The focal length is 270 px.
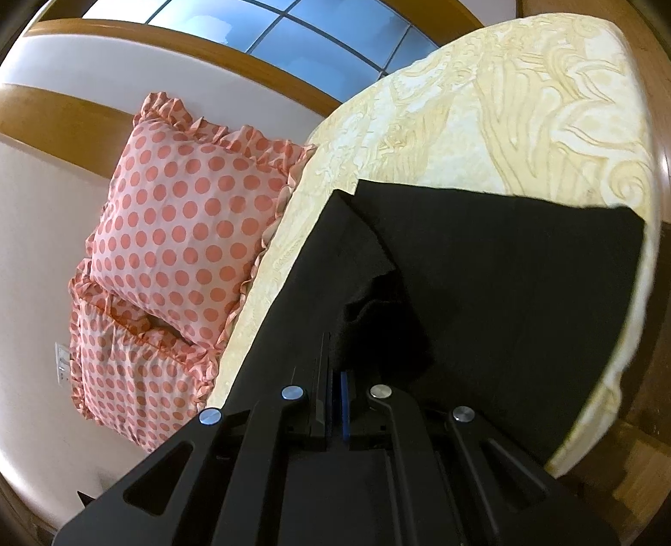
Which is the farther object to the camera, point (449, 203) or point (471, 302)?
point (449, 203)

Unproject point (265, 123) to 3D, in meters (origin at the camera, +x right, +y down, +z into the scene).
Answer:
(-0.162, -0.345, 0.535)

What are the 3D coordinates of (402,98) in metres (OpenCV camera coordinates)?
(0.060, -0.155, 0.196)

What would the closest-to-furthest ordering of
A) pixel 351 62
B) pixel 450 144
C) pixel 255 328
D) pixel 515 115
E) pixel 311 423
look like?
pixel 311 423 → pixel 515 115 → pixel 450 144 → pixel 255 328 → pixel 351 62

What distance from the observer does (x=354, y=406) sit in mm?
75

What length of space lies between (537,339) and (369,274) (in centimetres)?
9.1

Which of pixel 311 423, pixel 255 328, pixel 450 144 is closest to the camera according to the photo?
pixel 311 423

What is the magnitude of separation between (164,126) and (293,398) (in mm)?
521

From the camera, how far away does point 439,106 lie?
147mm

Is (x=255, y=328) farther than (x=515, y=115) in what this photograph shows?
Yes

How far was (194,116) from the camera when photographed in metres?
0.46

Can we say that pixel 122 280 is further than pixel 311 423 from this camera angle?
Yes

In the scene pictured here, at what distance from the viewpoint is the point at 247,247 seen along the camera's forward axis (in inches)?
15.85

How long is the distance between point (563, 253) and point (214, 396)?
0.49 metres

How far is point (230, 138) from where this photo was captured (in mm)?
438

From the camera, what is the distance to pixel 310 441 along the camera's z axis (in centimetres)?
6.5

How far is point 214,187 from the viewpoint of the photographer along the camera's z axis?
1.227 feet

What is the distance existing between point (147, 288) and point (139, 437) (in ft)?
1.33

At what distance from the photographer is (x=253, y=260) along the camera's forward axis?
414 millimetres

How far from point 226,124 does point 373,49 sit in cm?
86.2

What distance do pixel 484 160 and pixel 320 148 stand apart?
28.9 cm

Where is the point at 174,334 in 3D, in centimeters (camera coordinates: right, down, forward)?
(-37.5, 14.2, 52.8)

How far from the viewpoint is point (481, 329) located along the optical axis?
84 mm
